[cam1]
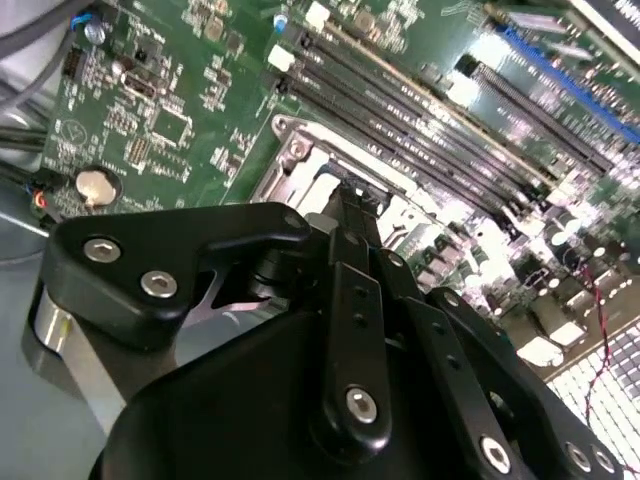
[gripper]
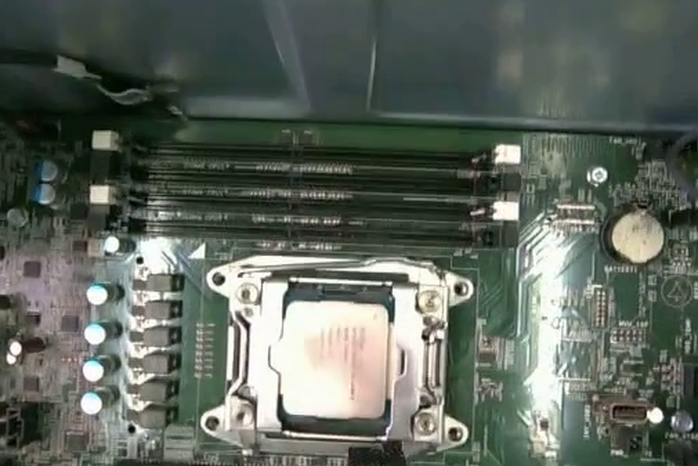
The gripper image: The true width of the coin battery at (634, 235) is 2.3 cm.
